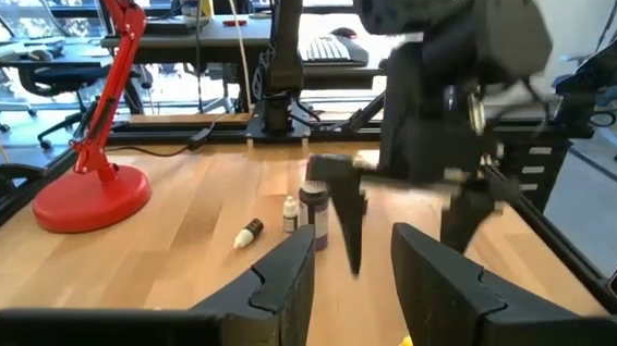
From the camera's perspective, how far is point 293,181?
1.903 feet

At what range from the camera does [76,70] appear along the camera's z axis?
2.53 meters

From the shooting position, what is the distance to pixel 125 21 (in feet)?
1.76

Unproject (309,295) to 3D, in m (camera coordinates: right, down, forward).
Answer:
(0.000, 0.032, 0.091)

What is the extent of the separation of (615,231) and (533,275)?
186.4cm

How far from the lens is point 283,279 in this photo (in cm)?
7.0

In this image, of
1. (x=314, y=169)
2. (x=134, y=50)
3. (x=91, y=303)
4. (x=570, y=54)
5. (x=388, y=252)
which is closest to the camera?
(x=314, y=169)

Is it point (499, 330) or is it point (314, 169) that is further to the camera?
point (314, 169)

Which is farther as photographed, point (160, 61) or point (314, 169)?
point (160, 61)

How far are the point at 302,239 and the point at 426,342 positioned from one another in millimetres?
38

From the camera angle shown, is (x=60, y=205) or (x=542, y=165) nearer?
(x=60, y=205)

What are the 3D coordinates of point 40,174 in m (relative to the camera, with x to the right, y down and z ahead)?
(-0.447, 0.003, 0.589)

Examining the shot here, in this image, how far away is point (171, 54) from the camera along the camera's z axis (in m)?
1.13

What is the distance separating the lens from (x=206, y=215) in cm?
49.5

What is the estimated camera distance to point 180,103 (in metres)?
2.98

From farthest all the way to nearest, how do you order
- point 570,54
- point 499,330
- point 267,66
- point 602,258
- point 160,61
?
point 570,54 > point 602,258 > point 160,61 > point 267,66 > point 499,330

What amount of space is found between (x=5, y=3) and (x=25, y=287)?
3560 mm

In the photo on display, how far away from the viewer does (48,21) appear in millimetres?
3002

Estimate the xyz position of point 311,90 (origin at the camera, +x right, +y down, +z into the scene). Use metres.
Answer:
(0.010, -0.299, 1.290)

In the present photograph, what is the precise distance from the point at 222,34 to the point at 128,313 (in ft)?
4.11

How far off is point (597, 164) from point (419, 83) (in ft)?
9.16

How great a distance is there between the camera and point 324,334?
1.060 feet

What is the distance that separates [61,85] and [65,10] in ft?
3.35
